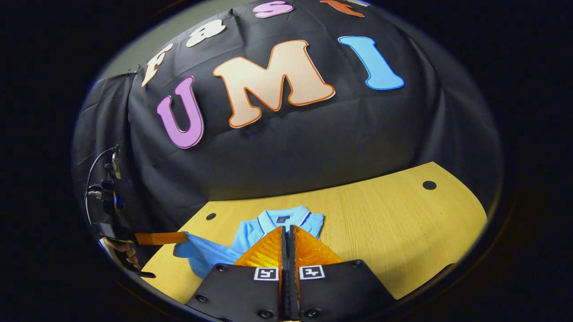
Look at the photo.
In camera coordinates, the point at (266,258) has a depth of 78 mm.
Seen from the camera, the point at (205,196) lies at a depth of 580 mm.
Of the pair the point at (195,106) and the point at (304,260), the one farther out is the point at (195,106).
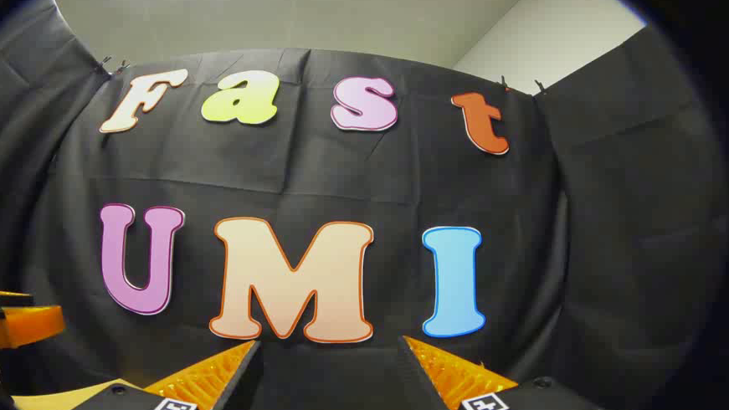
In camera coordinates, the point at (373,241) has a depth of 600 mm.
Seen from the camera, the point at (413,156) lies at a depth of 731 mm.
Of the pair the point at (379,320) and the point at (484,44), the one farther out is the point at (484,44).
